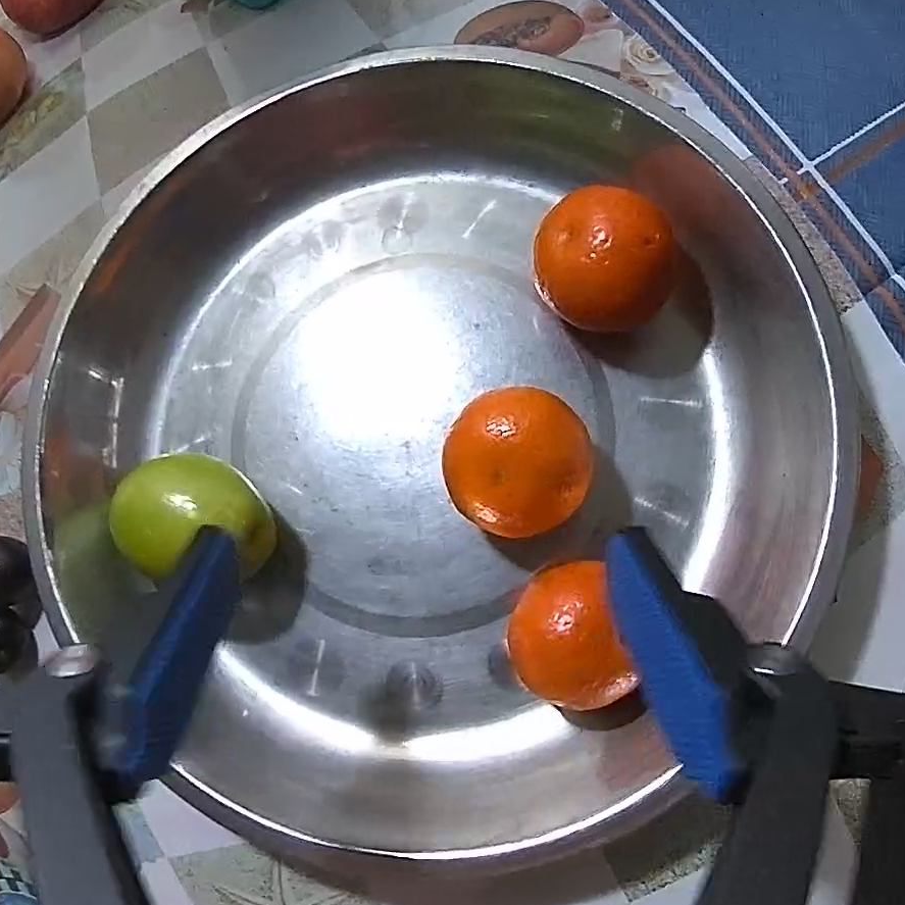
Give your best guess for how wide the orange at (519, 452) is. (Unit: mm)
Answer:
36 millimetres
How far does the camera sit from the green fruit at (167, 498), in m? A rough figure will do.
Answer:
0.15 metres
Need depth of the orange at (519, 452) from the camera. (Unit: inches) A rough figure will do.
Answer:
5 inches
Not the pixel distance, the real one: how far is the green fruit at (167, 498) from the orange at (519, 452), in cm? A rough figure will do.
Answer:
9 centimetres
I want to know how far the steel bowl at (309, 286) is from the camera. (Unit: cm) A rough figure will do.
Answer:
20 centimetres
